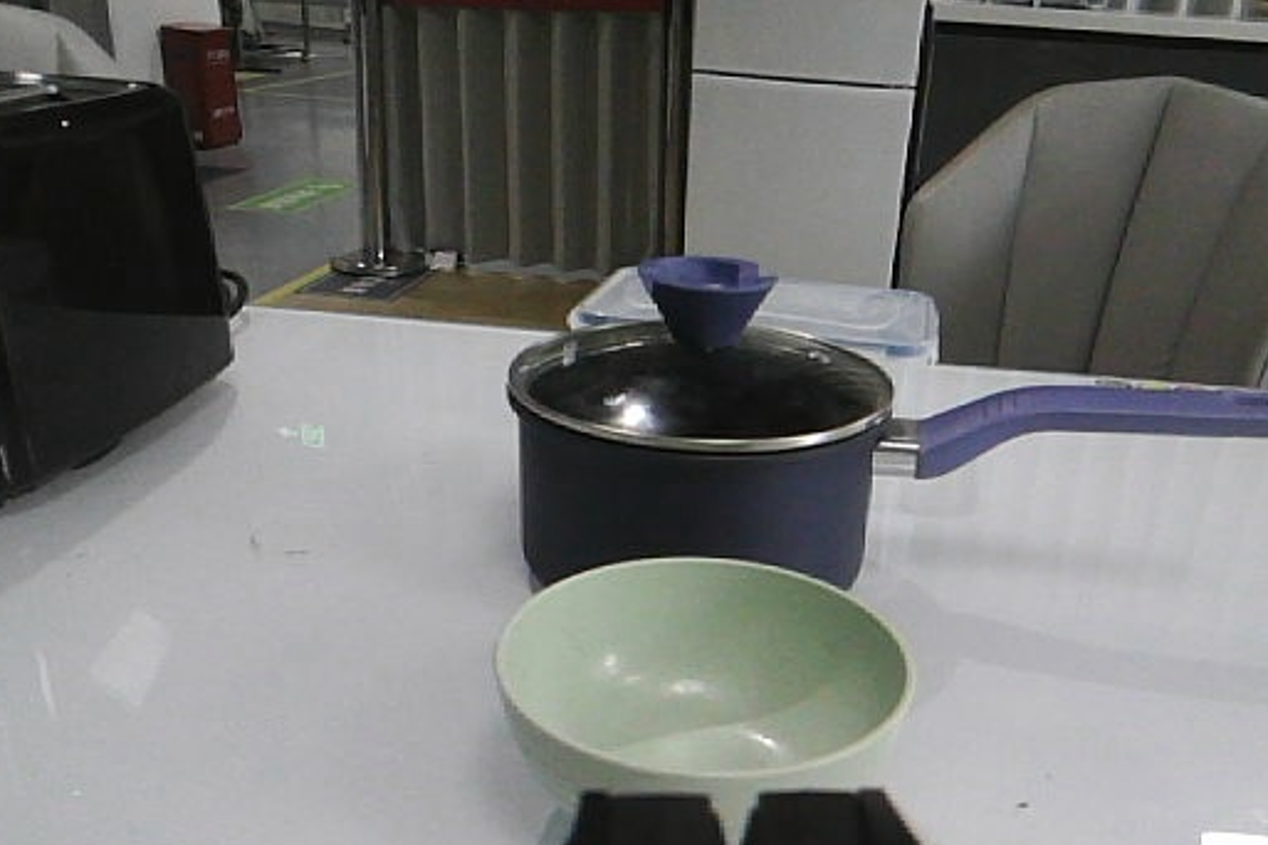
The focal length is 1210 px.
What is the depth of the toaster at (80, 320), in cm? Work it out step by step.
Physical span ≈ 21.1 cm
Edge pixels: (80, 77), (80, 463)
Apparent span = 463 - 77 = 386 px
Distance = focal length * physical span / apparent span = 1210 * 21.1 / 386 = 66.1 cm
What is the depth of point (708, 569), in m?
0.453
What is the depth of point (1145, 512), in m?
0.672
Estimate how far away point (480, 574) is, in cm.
56.2
